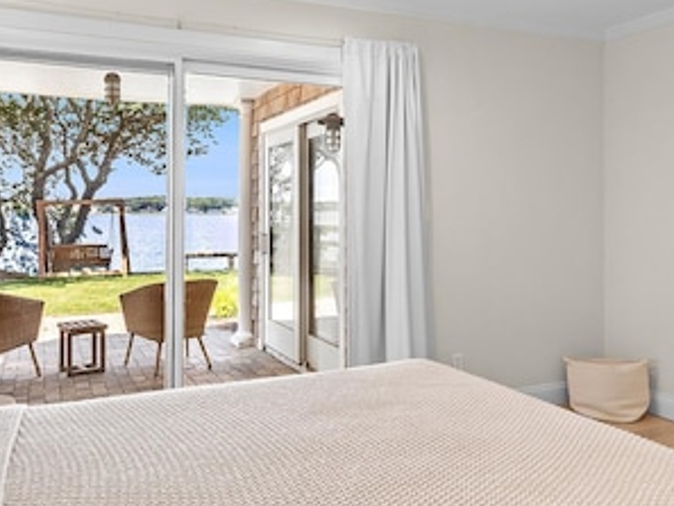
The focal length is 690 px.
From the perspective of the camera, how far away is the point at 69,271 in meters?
3.52

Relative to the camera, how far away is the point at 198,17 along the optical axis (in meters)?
3.55

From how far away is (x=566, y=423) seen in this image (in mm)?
1940

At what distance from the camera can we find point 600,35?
4.58 metres

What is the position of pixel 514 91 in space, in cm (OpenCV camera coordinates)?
(114, -105, 436)

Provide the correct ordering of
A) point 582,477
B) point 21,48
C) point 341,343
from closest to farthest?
point 582,477 < point 21,48 < point 341,343

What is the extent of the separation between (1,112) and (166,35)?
887mm

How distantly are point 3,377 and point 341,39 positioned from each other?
2.51 m

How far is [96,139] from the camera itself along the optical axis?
352 centimetres

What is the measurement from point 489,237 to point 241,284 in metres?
1.58

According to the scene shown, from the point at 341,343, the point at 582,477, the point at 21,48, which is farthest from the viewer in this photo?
the point at 341,343

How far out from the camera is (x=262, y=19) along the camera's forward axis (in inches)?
146

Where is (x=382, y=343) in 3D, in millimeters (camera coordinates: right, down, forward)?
(264, 518, 4043)

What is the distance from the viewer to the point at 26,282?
11.2 feet

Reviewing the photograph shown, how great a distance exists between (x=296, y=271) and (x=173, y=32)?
179cm

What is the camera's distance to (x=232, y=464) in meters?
1.64

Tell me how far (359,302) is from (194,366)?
98 cm

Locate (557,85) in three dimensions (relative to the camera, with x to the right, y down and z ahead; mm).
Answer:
(1464, -1123, 4494)

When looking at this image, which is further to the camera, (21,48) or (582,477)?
(21,48)

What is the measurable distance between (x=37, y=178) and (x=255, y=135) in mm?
1208

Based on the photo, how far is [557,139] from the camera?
14.8 ft

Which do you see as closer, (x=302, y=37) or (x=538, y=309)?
(x=302, y=37)
